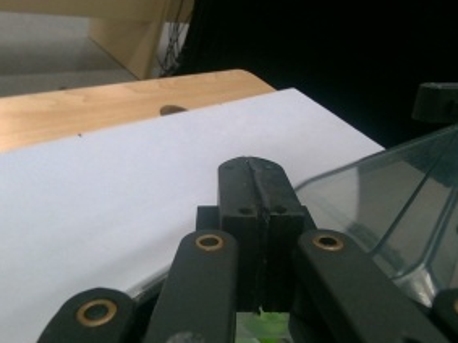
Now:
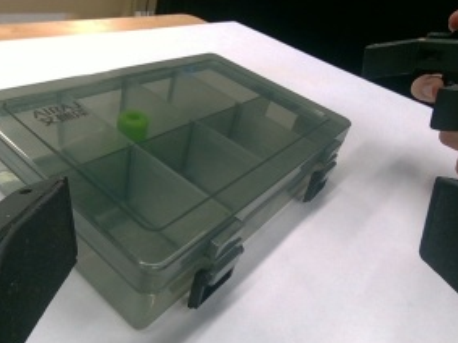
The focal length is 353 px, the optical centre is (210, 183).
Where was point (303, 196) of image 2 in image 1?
out of view
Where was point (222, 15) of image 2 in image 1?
[259, 46]
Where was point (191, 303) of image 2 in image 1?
out of view
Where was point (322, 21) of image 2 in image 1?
[365, 74]
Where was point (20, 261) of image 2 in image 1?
on the gripper
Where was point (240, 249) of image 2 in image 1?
out of view
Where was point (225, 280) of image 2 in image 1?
out of view
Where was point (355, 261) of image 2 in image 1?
out of view
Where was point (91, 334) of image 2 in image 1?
out of view
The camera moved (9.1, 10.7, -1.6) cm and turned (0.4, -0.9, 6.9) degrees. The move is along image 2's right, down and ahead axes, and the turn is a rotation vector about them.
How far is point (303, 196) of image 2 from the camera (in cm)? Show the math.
Same point in image 1: out of view, so can't triangulate
Depth ≈ 24.2 cm
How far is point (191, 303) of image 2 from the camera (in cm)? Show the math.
Same point in image 1: out of view, so can't triangulate
Depth ≈ 15.3 cm
